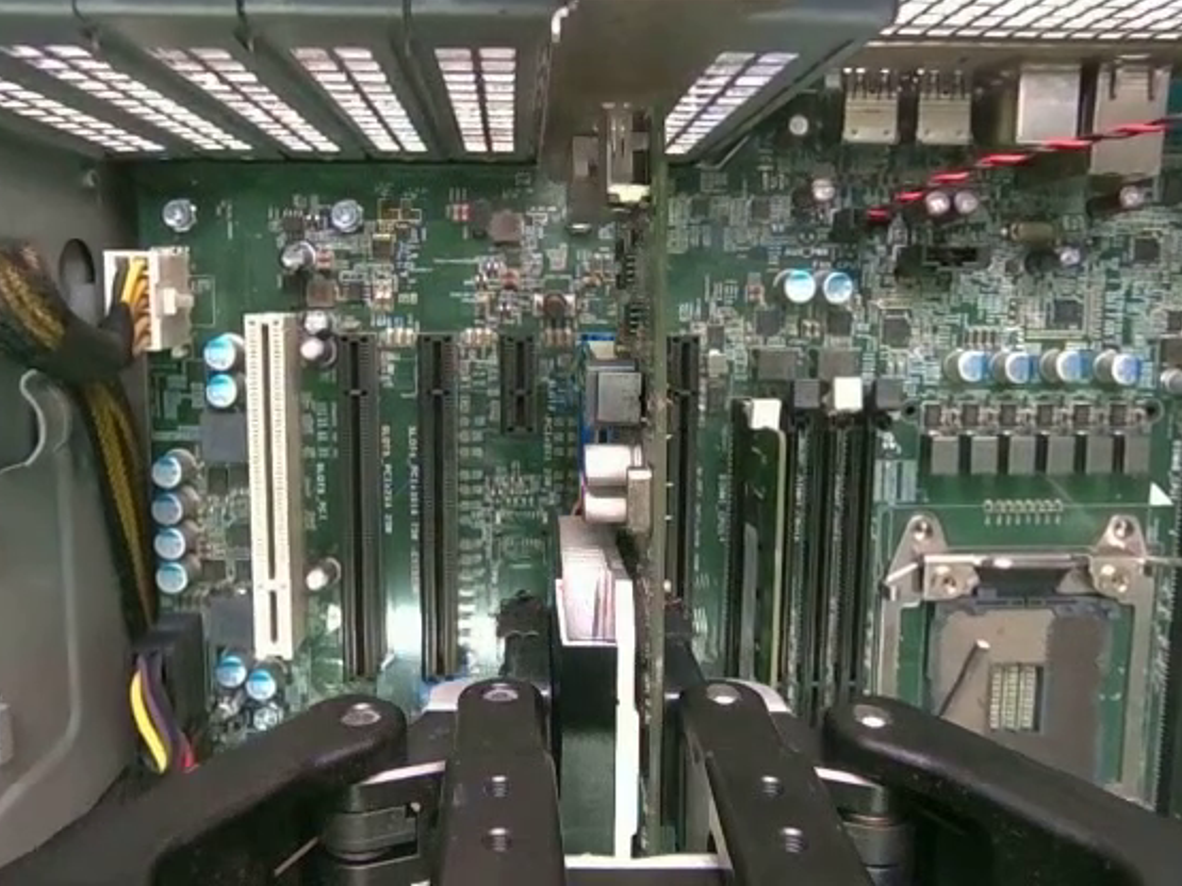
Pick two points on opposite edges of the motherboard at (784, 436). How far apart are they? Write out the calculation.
True size: about 27.3 cm
Edges: (149, 398), (1180, 460)
Size in pixels = sqrt((1180 - 149)^2 + (460 - 398)^2) = 1033 px
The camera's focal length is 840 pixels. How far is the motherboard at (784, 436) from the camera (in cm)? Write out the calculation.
Depth = focal length * true size / size in pixels = 840 * 27.3 / 1033 = 22.2 cm
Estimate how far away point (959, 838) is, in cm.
9.2
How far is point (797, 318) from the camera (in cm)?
21.8
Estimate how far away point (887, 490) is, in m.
0.223
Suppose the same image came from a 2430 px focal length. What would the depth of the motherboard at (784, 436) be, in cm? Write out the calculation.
Depth = focal length * true size / size in pixels = 2430 * 27.3 / 1033 = 64.2 cm
